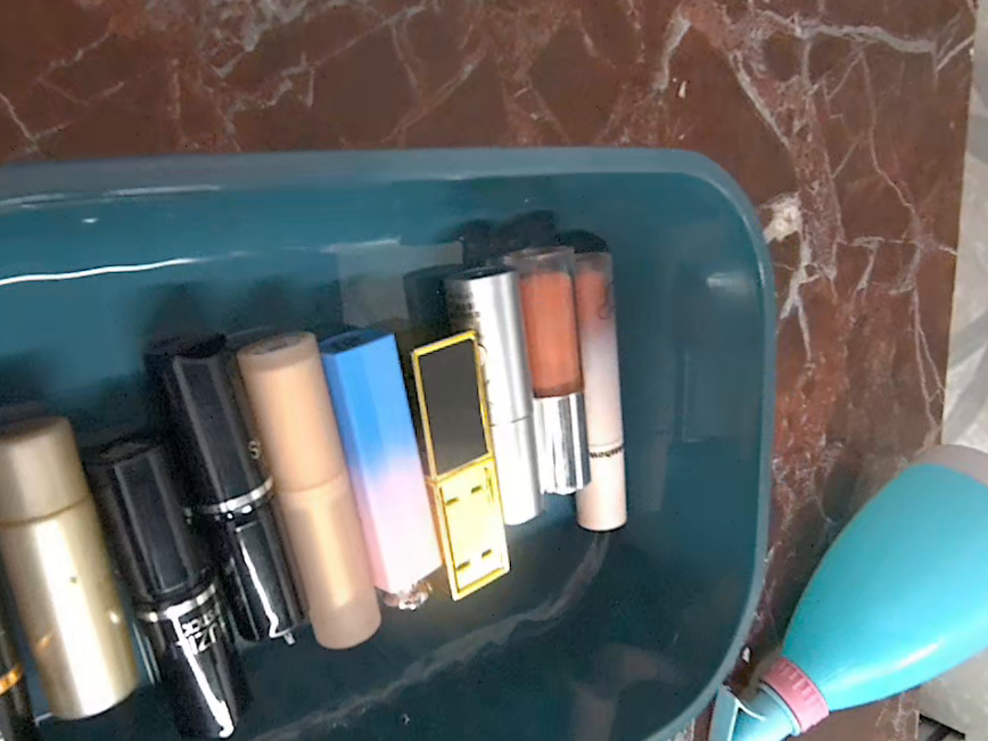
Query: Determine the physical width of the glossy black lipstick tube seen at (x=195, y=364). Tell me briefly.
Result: Close to 2.0 centimeters.
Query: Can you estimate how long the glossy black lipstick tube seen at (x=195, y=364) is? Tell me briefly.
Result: Roughly 7.7 centimeters at its longest.
